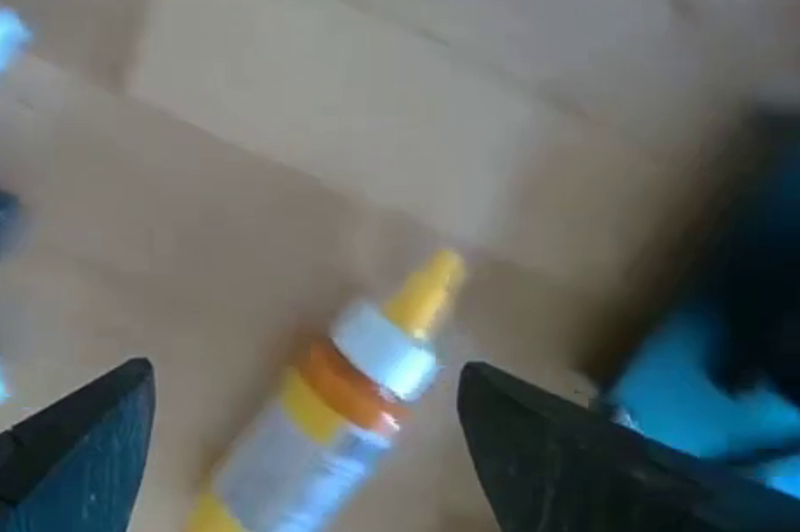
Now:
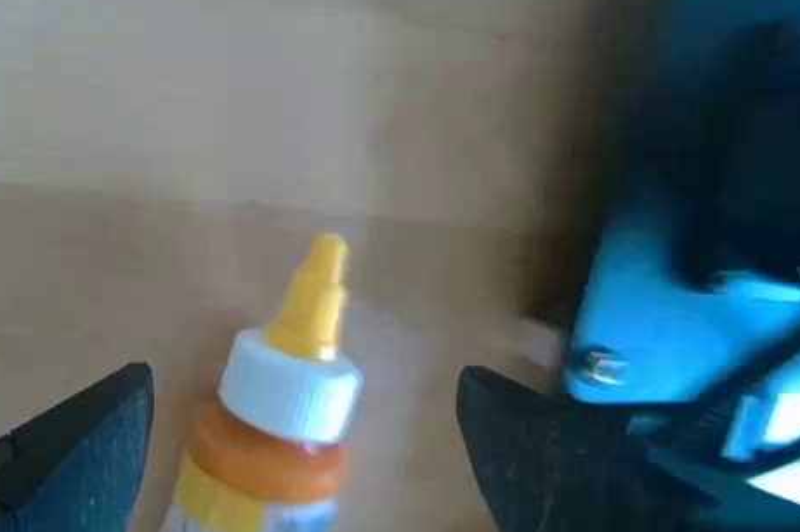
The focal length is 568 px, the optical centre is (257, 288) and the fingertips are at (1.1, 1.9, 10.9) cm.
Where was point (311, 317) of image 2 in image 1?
[417, 306]
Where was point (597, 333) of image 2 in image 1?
[628, 395]
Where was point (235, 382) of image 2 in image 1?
[350, 330]
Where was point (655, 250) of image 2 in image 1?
[699, 348]
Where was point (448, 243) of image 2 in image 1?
[536, 291]
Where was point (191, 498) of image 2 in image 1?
[292, 399]
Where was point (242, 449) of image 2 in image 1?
[340, 377]
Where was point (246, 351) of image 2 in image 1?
[362, 310]
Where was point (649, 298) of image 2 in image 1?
[680, 384]
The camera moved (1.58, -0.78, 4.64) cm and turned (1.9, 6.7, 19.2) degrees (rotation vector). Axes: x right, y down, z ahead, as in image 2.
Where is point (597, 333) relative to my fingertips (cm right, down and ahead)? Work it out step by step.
Same point in image 1: (628, 395)
Lens distortion: small
Without the rotation = (628, 395) rotated by (-1.9, -6.7, -19.2) degrees = (558, 297)
Shift in x = 558 - 597 = -39 px
Pixels from centre = 558 - 257 = 301 px
Depth = (focal length * move right - pixels from centre * move ahead) / shift = (568 * 1.58 - 301 * 4.64) / (-39) = (897.44 - 1396.64) / (-39) = -499.2 / (-39) = 12.8 cm
Right of the camera = (x - centre x) * depth / focal length = (597 - 257) * 12.8 / 568 = 7.7 cm
Down from the camera = (y - centre y) * depth / focal length = (333 - 288) * 12.8 / 568 = 1.0 cm
Offset = (right, down, depth) - fingertips = (7.7, 1.0, 12.8) - (1.1, 1.9, 10.9) = (6.6, -0.9, 1.9) cm
Between the fingers? no
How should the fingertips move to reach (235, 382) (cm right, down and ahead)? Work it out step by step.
Same point in image 1: (350, 330)
Lens distortion: small
Without the rotation = (350, 330) rotated by (-1.9, -6.7, -19.2) degrees = (296, 326)
Shift in x = 296 - 235 = 61 px
Pixels from centre = 296 - 257 = 39 px
Depth = (focal length * move right - pixels from centre * move ahead) / shift = (568 * 1.58 - 39 * 4.64) / 61 = (897.44 - 180.96) / 61 = 716.48 / 61 = 11.7 cm
Right of the camera = (x - centre x) * depth / focal length = (235 - 257) * 11.7 / 568 = -0.5 cm
Down from the camera = (y - centre y) * depth / focal length = (382 - 288) * 11.7 / 568 = 1.9 cm
Offset = (right, down, depth) - fingertips = (-0.5, 1.9, 11.7) - (1.1, 1.9, 10.9) = (-1.6, 0.0, 0.8) cm
Between the fingers? maybe
